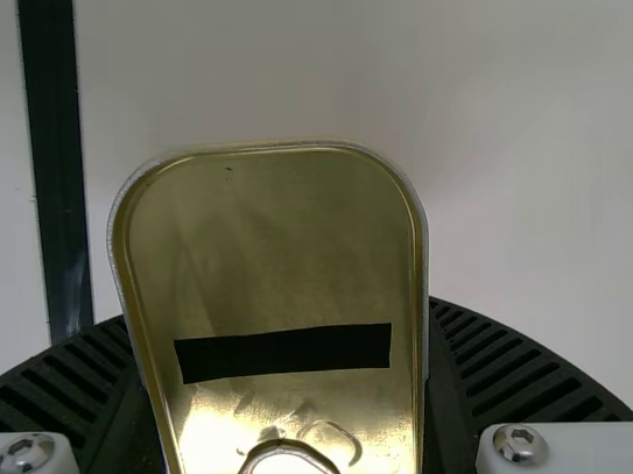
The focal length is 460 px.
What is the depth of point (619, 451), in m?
0.062
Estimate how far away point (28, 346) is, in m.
0.184
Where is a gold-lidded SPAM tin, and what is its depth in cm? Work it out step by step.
Location: (287, 267)
Opposite edges: (134, 350), (427, 350)
Apparent size = 427 − 134 = 293 px
Actual size ≈ 5.6 cm
Distance = focal length × actual size / apparent size = 460 × 5.6 / 293 = 8.8 cm
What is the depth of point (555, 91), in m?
0.171
